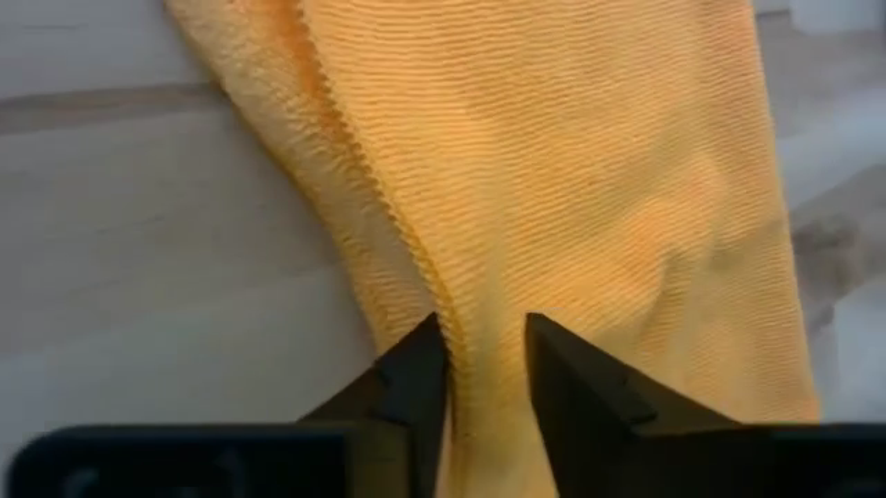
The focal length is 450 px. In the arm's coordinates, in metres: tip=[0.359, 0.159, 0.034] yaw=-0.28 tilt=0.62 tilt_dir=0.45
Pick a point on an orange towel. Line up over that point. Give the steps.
Orange towel: at (487, 311)
Going straight down, the gripper lands at: (486, 330)
Error right in the picture ≈ 0.003 m
Error up in the picture ≈ 0.004 m
Picture right, in the arm's axes = (cos(yaw), sin(yaw)) = (cos(-0.28), sin(-0.28)) = (0.961, -0.276)
Picture up, in the arm's axes = (-sin(yaw), cos(yaw)) = (0.276, 0.961)
Move = error right · picture right + error up · picture up = 0.003 · (0.961, -0.276) + 0.004 · (0.276, 0.961) = (0.004, 0.003) m
New position = tip + move = (0.359, 0.159) + (0.004, 0.003) = (0.363, 0.162) m
Distance to move = √(0.004² + 0.003²) = 0.005 m
Lined up already (within 0.02 m)? 0.005 < 0.02, so yes
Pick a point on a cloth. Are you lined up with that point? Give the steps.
Cloth: at (483, 345)
Going straight down, the gripper lands at: (486, 330)
Error right in the picture ≈ 0.000 m
Error up in the picture ≈ -0.004 m
Picture right, in the arm's axes = (cos(yaw), sin(yaw)) = (cos(-0.28), sin(-0.28)) = (0.961, -0.276)
Picture up, in the arm's axes = (-sin(yaw), cos(yaw)) = (0.276, 0.961)
Move = error right · picture right + error up · picture up = 0.000 · (0.961, -0.276) + (-0.004) · (0.276, 0.961) = (-0.001, -0.004) m
New position = tip + move = (0.359, 0.159) + (-0.001, -0.004) = (0.358, 0.155) m
Distance to move = √((-0.001)² + (-0.004)²) = 0.004 m
Lined up (within 0.02 m)? 0.004 < 0.02, so yes
